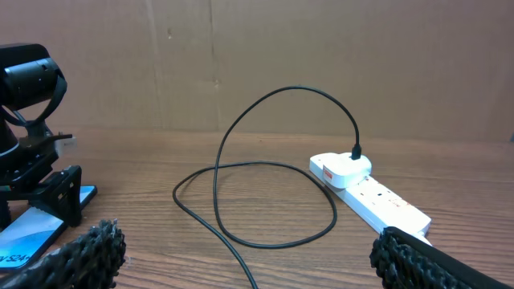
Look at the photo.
**Question:** How far forward, along the gripper's axis, is the white power strip at (x=343, y=172) from the tips of the jaws?
A: 0.178 meters
B: 0.255 meters
**Answer:** B: 0.255 meters

**Question:** If I wanted my jaws lined up with the white power strip at (x=343, y=172), how far would I slide sideways?
A: left: 0.127 meters
B: right: 0.127 meters
**Answer:** B: right: 0.127 meters

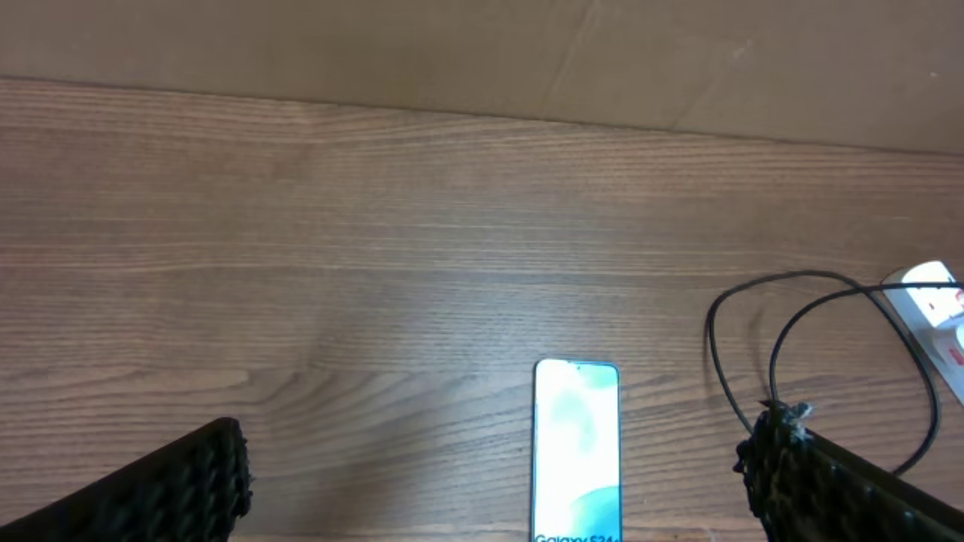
**Question:** How far forward, along the gripper's axis, is the phone from the tips of the jaws?
A: 0.343 meters
B: 0.214 meters
**Answer:** B: 0.214 meters

**Question:** If I wanted my jaws lined up with the phone, how far would I slide sideways?
A: right: 0.079 meters
B: left: 0.079 meters
**Answer:** A: right: 0.079 meters

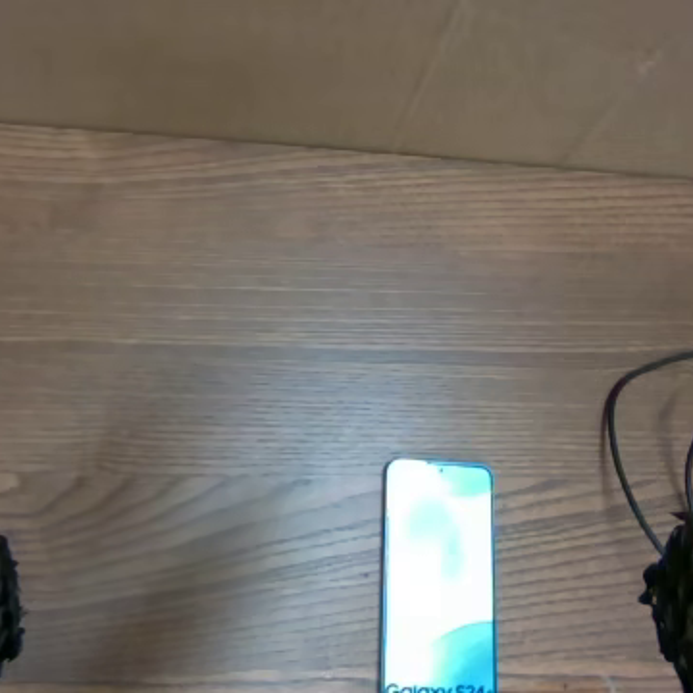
**Question:** How far forward, along the gripper's axis, is the phone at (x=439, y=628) from the tips of the jaws?
A: 0.212 meters
B: 0.382 meters
**Answer:** A: 0.212 meters

**Question:** If I wanted my jaws lined up with the phone, how far would I slide sideways?
A: right: 0.078 meters
B: left: 0.078 meters
**Answer:** A: right: 0.078 meters

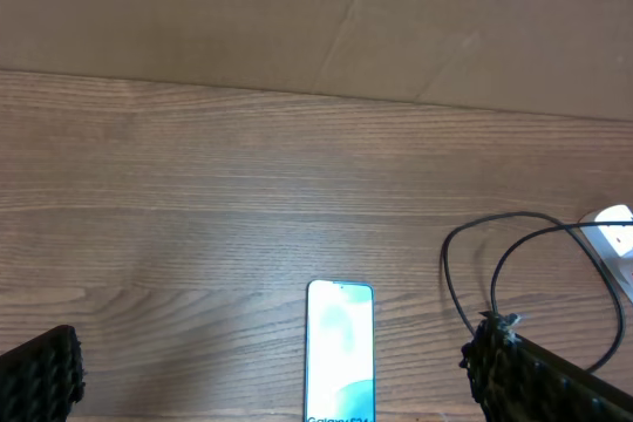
**Question:** How far forward, along the gripper's axis, is the phone from the tips of the jaws?
A: 0.415 meters
B: 0.221 meters
C: 0.780 meters
**Answer:** B: 0.221 meters

**Question:** If I wanted my jaws lined up with the phone, how far would I slide sideways?
A: left: 0.082 meters
B: right: 0.082 meters
**Answer:** B: right: 0.082 meters

